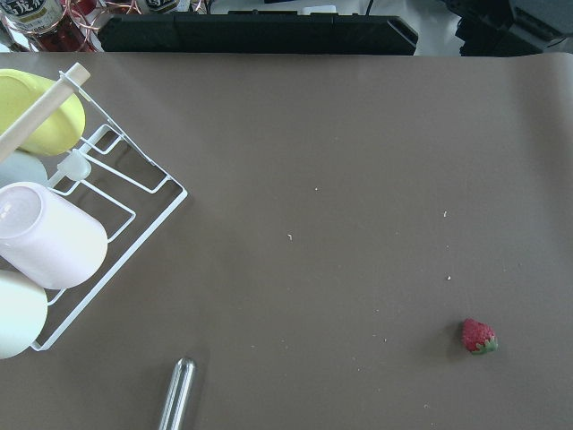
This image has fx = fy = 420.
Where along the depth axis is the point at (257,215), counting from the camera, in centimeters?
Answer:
The point at (257,215) lies at roughly 47.3 cm from the camera.
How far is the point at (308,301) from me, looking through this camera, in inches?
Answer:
The z-distance from the camera to the point at (308,301) is 17.7 in.
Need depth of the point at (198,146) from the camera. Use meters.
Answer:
The distance from the camera to the point at (198,146) is 0.496 m.
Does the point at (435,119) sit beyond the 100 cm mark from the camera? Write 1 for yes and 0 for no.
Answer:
0
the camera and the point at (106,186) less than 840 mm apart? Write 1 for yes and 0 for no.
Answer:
1
